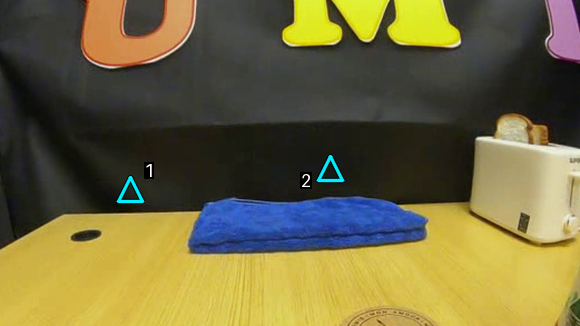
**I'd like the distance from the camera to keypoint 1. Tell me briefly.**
Keypoint 1 sits about 26.0 inches away.

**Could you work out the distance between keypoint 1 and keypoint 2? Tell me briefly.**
About 15.5 inches.

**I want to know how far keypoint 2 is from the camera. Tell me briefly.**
Estimated at 25.2 inches.

